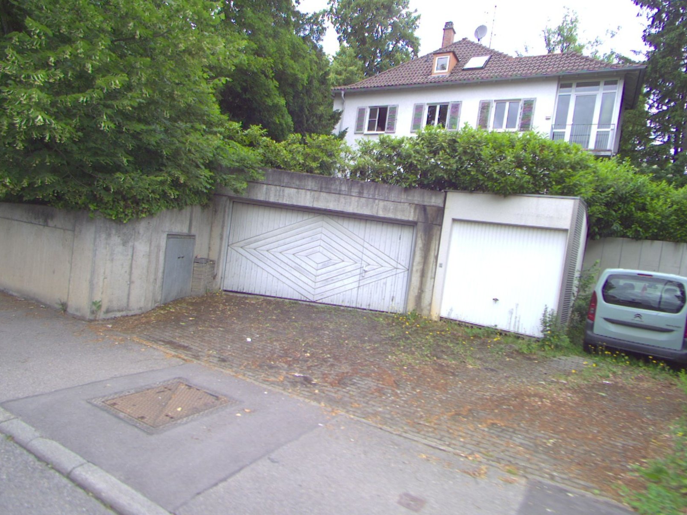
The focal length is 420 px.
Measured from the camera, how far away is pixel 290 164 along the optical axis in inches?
398

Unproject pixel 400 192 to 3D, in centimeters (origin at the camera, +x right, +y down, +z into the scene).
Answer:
(131, -144, 980)

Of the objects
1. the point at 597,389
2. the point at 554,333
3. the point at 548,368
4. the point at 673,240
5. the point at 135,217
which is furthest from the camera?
the point at 673,240

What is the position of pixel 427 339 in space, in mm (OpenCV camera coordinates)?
(1568, 1479, 7918)

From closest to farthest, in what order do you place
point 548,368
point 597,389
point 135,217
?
point 597,389
point 135,217
point 548,368

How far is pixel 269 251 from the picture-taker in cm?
1013

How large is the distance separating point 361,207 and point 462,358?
423cm

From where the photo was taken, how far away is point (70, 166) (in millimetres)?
5965

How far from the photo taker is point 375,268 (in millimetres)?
10130

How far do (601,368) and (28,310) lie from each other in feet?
31.6

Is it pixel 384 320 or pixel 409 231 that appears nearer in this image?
pixel 384 320

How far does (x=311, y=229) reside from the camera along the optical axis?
399 inches

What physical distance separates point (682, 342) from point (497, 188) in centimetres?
423

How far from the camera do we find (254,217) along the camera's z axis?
1015cm

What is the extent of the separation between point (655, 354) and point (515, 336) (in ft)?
7.78

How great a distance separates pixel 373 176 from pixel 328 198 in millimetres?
1183

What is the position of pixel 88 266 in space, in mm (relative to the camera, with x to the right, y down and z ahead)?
(-3767, 127, 6253)

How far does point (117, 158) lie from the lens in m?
5.85

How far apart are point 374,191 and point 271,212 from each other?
98.6 inches

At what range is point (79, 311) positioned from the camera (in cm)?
631

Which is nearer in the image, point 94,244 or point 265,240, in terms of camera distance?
point 94,244

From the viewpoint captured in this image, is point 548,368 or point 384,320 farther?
point 384,320

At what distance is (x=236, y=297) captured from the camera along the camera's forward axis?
9.89 metres
